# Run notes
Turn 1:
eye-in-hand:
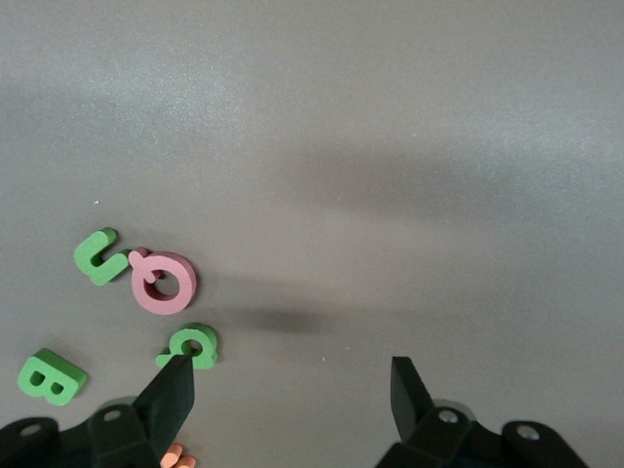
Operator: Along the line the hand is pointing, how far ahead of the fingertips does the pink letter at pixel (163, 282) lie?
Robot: Roughly 4.1 centimeters.
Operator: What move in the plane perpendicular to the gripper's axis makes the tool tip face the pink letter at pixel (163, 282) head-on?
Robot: Shift it 7.1 centimeters left and 3.4 centimeters up.
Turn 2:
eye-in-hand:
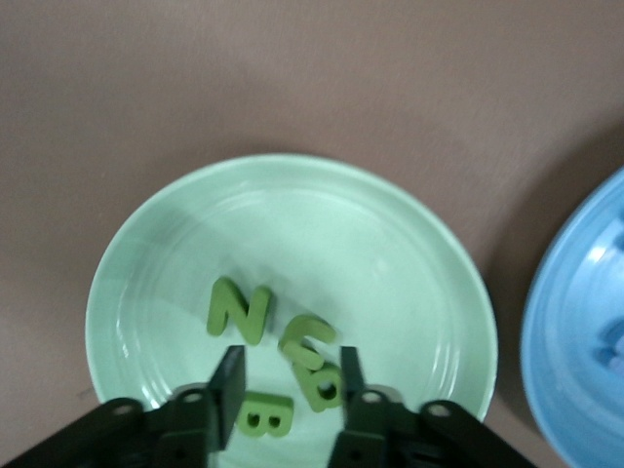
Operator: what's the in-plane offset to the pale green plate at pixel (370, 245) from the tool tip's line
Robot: 3.7 centimeters right and 5.7 centimeters up to line up with the pale green plate at pixel (370, 245).
